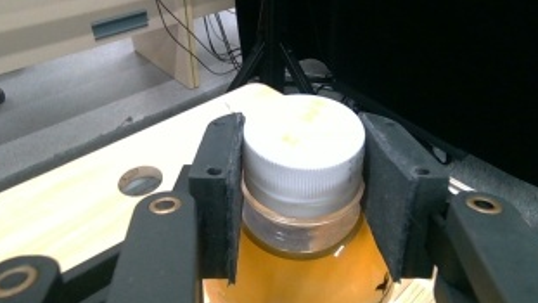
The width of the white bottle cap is 0.025m.
